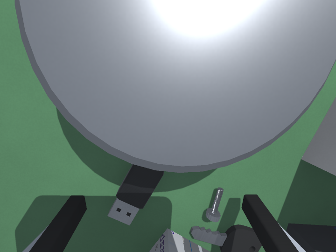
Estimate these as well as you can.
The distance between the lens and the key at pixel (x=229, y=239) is 4 in.
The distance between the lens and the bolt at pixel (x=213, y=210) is 3 in.
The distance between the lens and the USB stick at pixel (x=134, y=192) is 3 in.
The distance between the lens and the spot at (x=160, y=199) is 3 in.
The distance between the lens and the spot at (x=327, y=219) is 4 in.
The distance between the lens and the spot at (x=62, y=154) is 3 in.
